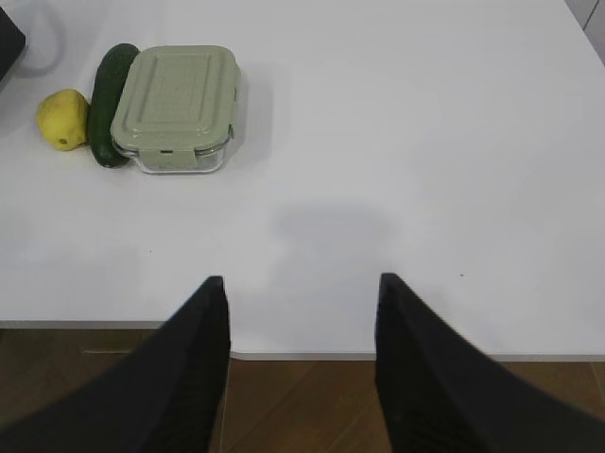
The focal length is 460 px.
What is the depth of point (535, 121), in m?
0.47
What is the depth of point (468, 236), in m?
0.39
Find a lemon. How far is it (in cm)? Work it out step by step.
Position in the image: (63, 120)
Endpoints: (61, 91), (61, 150)
Span in the image = 150 - 91 = 59 px
Physical span ~ 5.7 cm
Depth = focal length * physical span / span in the image = 460 * 5.7 / 59 = 44.4 cm
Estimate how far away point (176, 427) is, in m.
0.07
